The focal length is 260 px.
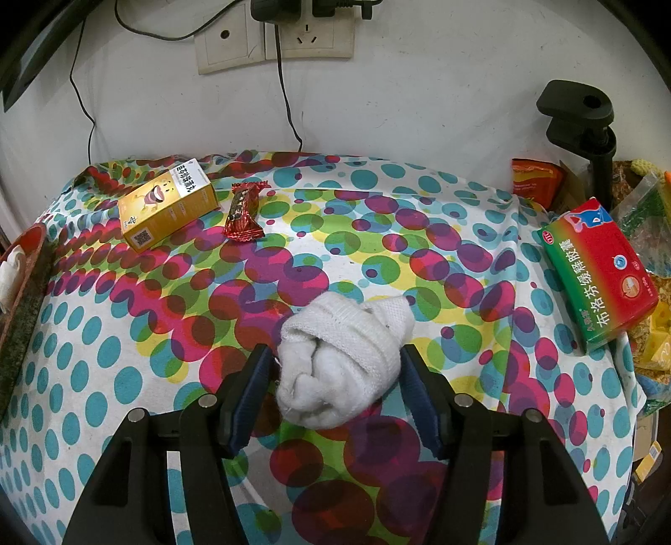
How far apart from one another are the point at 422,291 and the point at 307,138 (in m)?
0.206

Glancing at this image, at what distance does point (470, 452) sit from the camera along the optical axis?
5.1 centimetres

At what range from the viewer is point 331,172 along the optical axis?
218mm

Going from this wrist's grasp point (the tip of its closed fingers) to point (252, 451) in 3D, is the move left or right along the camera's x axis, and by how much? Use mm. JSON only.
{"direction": "left", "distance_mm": 38}

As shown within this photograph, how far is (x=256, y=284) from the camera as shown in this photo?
0.504ft

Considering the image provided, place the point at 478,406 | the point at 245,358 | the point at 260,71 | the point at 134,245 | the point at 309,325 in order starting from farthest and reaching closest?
the point at 260,71 → the point at 134,245 → the point at 245,358 → the point at 309,325 → the point at 478,406

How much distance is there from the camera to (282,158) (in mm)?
253

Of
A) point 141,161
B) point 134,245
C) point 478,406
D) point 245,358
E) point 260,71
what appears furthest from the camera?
point 141,161

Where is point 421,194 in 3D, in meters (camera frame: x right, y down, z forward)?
(0.078, -0.083, 0.218)

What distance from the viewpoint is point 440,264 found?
0.164m

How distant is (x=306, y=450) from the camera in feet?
0.319

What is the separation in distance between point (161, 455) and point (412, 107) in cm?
30.0

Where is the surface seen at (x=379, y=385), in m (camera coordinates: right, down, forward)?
(0.017, 0.038, 0.093)

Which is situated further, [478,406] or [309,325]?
[309,325]

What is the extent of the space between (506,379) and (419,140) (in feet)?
0.759

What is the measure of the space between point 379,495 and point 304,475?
34mm

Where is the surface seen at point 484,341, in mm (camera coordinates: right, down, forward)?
(80, 30, 120)

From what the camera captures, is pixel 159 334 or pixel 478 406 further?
pixel 159 334

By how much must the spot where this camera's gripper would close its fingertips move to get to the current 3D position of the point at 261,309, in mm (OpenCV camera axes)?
(-43, -23, 14)

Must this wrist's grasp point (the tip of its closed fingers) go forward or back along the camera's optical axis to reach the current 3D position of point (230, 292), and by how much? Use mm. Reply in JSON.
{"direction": "forward", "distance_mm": 20}

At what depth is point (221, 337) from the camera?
13.1cm

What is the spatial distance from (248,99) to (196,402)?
283 millimetres

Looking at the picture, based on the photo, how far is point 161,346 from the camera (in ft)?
0.409

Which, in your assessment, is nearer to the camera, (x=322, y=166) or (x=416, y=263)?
(x=416, y=263)

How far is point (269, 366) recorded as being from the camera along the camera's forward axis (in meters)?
0.105

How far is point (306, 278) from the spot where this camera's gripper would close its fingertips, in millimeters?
52

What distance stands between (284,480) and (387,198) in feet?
0.691
